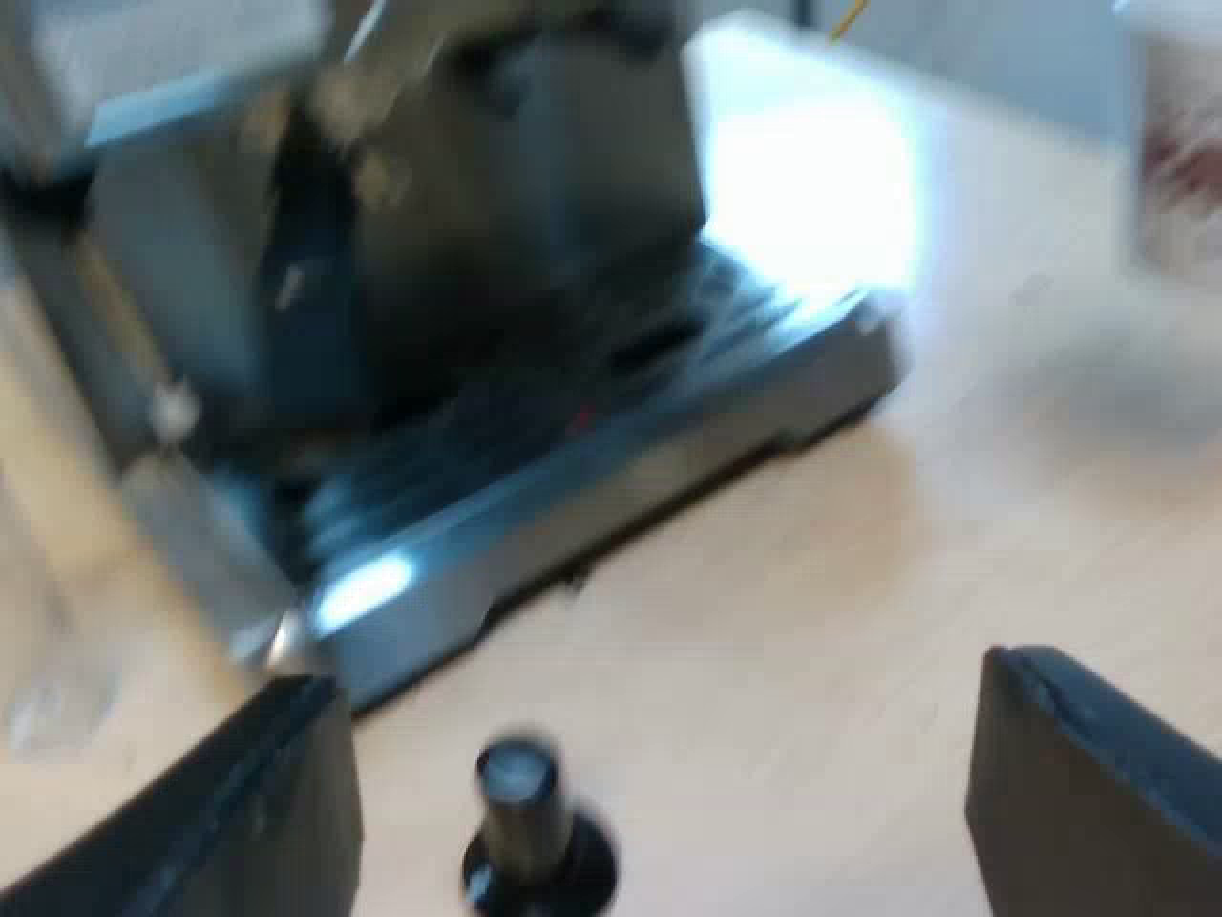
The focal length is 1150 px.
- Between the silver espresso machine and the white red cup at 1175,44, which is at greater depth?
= silver espresso machine
